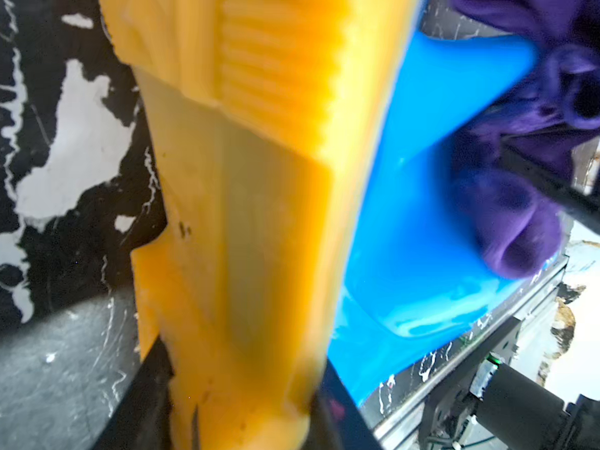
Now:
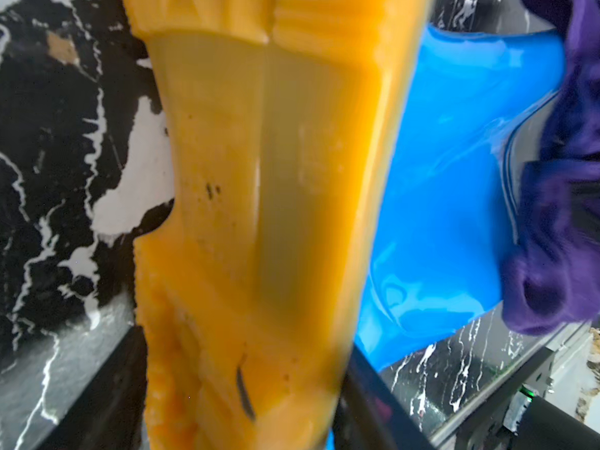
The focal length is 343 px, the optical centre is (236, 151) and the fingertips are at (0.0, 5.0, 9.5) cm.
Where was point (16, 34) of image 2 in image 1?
out of view
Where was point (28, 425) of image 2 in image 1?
out of view
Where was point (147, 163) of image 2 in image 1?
[82, 137]
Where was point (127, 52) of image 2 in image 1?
[49, 5]
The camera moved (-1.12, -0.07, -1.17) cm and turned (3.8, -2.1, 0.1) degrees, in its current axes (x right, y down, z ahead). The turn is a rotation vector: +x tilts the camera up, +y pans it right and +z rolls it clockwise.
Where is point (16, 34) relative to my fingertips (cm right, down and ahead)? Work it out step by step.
Match in image 1: out of view, so can't triangulate
Depth ≈ 8.4 cm
Right of the camera ≈ -5.4 cm
Down from the camera ≈ -2.7 cm
From the fingertips = (right, down, depth) - fingertips = (-5.4, -2.7, 8.4) - (0.0, 5.0, 9.5) = (-5.4, -7.7, -1.1) cm
Is that point where the fingertips would close? no
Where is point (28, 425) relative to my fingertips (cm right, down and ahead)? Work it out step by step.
Match in image 1: out of view, so can't triangulate
Depth ≈ 10.2 cm
Right of the camera ≈ -6.2 cm
Down from the camera ≈ 7.7 cm
From the fingertips = (right, down, depth) - fingertips = (-6.2, 7.7, 10.2) - (0.0, 5.0, 9.5) = (-6.2, 2.7, 0.7) cm
Is that point where the fingertips would close? no
